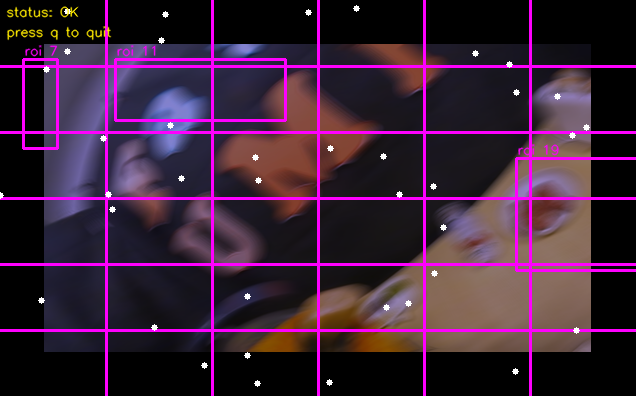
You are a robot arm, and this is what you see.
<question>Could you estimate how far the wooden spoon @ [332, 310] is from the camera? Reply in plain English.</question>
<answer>It's 0.097 m away.</answer>
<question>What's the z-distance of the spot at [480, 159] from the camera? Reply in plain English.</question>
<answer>0.568 m from the camera.</answer>
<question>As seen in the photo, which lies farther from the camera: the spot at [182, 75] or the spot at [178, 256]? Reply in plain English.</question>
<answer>The spot at [178, 256] is further away.</answer>
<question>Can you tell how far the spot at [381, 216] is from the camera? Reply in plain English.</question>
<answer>It's about 0.660 m away.</answer>
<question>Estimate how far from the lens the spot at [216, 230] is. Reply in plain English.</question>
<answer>It's 0.743 m away.</answer>
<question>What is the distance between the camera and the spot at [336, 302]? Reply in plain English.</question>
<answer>It's 0.102 m away.</answer>
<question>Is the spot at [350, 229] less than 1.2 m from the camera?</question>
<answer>yes</answer>
